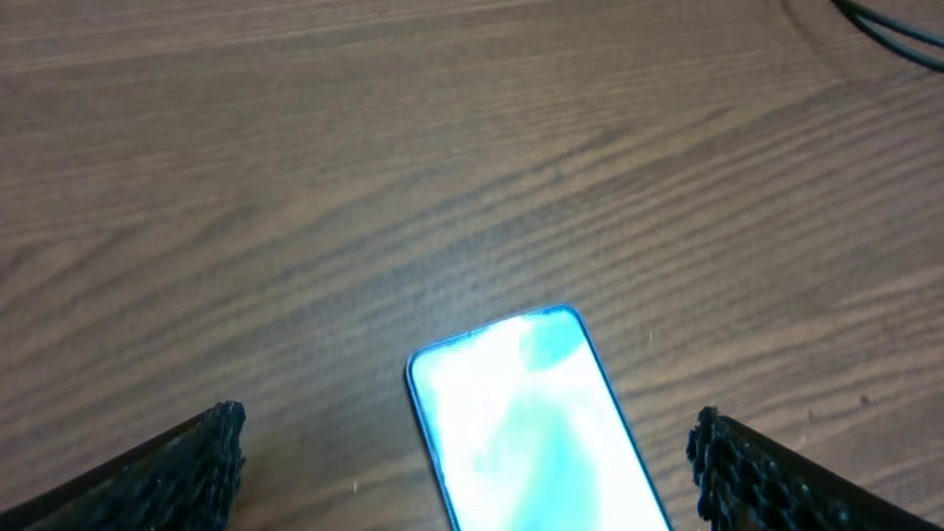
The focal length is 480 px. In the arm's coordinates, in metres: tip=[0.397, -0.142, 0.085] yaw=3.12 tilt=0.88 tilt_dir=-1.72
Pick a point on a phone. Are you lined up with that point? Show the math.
Phone: pixel (539, 466)
Spot straight below the gripper: (434, 454)
Offset right in the picture ≈ 0.038 m
Offset up in the picture ≈ -0.003 m
Picture right, in the arm's axes = (cos(yaw), sin(yaw)) = (cos(3.12), sin(3.12)) = (-1.000, 0.022)
Picture up, in the arm's axes = (-sin(yaw), cos(yaw)) = (-0.022, -1.000)
Move = offset right × picture right + offset up × picture up = 0.038 × (-1.000, 0.022) + (-0.003) × (-0.022, -1.000) = (-0.038, 0.004) m
Target = tip + move = (0.397, -0.142) + (-0.038, 0.004) = (0.359, -0.138) m
Distance to move = √((-0.038)² + 0.004²) = 0.038 m
Lined up (within 0.02 m)? 0.038 ≥ 0.02, so no
